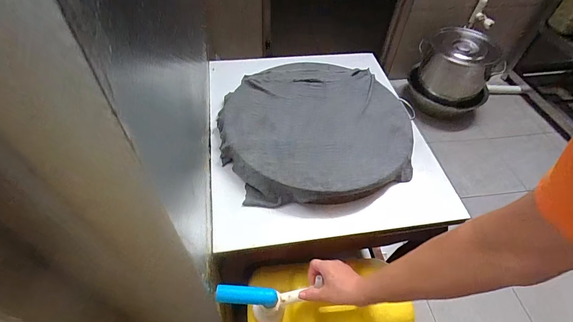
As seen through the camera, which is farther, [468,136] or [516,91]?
[516,91]

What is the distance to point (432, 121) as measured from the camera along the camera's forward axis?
163.1 cm

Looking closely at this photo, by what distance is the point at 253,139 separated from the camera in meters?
0.663

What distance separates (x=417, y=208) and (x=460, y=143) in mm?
1057

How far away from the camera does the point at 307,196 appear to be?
0.597 metres

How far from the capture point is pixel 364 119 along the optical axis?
0.710 metres

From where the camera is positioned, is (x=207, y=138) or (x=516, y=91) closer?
(x=207, y=138)

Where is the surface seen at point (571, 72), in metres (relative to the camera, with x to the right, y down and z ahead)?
(1.649, -0.515, 1.810)

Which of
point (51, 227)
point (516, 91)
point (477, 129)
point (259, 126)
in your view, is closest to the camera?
point (259, 126)

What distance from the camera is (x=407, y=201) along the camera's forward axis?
26.38 inches

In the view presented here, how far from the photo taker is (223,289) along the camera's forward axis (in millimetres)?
503

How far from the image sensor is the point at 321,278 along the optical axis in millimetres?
553

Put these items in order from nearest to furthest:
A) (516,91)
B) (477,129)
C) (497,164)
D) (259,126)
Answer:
1. (259,126)
2. (497,164)
3. (477,129)
4. (516,91)

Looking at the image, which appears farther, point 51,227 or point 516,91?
point 516,91

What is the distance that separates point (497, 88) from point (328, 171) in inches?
62.82

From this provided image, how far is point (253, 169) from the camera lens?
62.2cm

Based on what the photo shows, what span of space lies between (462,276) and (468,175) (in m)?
1.190

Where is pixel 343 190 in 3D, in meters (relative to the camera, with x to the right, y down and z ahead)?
(0.109, 0.056, 0.595)

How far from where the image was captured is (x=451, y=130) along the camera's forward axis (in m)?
1.602

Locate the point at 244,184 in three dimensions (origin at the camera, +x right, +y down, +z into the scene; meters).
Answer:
(-0.087, 0.050, 0.649)

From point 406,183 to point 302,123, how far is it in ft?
0.867

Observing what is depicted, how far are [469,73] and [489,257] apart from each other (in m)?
1.274

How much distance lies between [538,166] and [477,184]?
1.074 ft
